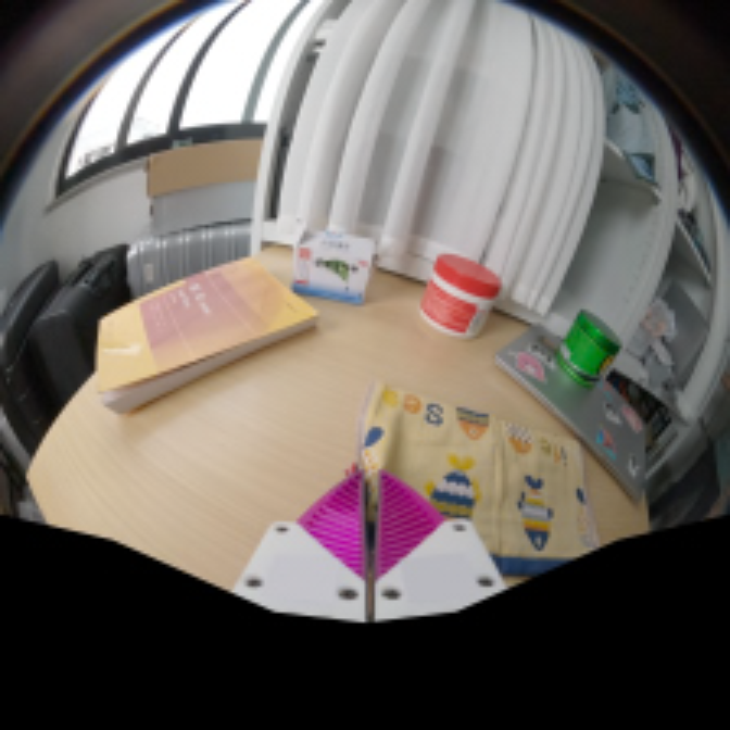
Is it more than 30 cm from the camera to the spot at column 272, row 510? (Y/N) N.
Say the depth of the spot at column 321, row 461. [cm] 19.9 cm.
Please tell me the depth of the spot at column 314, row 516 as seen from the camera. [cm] 10.3 cm.
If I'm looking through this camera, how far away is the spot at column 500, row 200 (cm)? 32.7 cm.
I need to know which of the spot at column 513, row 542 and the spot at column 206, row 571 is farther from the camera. The spot at column 513, row 542.
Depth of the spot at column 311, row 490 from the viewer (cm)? 18.0 cm.
